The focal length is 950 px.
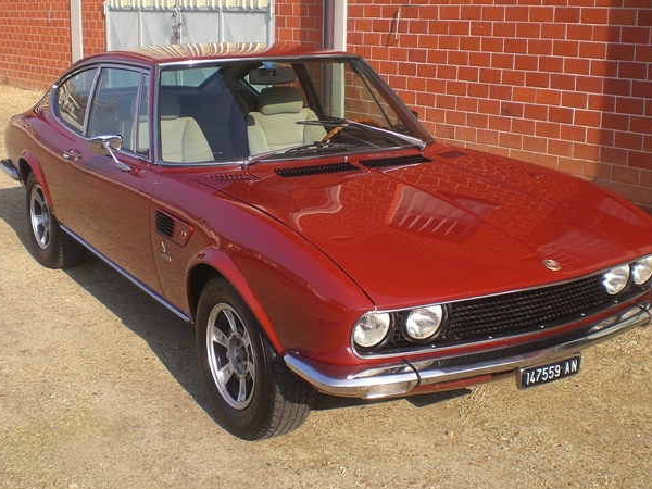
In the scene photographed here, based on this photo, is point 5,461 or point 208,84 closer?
point 5,461

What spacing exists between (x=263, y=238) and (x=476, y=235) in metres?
0.87

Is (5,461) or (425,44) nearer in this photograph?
(5,461)

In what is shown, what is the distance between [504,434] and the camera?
4168mm

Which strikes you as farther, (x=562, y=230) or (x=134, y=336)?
(x=134, y=336)

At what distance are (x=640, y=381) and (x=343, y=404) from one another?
1604mm

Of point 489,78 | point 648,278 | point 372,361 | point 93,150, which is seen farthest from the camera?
point 489,78

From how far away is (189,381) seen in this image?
473cm

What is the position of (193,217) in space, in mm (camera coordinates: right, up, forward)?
(-591, 119, 4241)

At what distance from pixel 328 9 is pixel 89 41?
6.55 m

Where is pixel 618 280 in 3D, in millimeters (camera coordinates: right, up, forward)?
(1253, -156, 4065)

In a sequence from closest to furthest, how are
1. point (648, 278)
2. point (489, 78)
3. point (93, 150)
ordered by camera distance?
point (648, 278) → point (93, 150) → point (489, 78)

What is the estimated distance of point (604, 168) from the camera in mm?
7982

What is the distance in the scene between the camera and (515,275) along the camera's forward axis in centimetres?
361

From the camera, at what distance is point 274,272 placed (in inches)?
144

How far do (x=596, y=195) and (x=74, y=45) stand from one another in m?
13.2

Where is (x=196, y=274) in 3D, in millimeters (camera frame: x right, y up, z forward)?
(-591, -136, 4311)

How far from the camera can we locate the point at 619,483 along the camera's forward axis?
12.3 feet

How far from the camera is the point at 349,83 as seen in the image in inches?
215

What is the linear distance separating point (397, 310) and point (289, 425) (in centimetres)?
82

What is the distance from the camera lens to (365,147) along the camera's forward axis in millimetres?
5042

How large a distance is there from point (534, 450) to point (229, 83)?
8.06ft

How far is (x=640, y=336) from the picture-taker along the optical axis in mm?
5321
